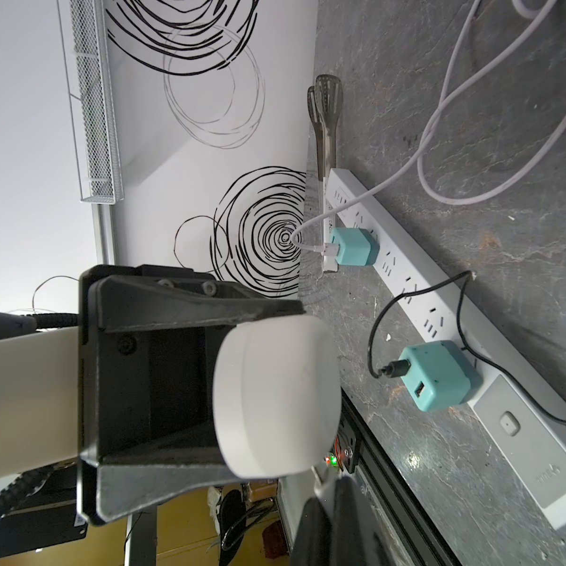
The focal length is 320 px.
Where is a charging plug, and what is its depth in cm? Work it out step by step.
Position in the image: (438, 376)
Edges: (403, 382), (473, 367)
Apparent size = sqrt((473 - 403)**2 + (382 - 367)**2) = 72 px
Actual size ~ 5.3 cm
Depth = focal length * actual size / apparent size = 320 * 5.3 / 72 = 23.6 cm
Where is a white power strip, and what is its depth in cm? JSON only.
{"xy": [564, 464], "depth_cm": 17.9}
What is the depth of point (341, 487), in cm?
7.4
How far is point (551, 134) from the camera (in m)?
0.22
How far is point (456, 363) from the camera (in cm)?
24.4
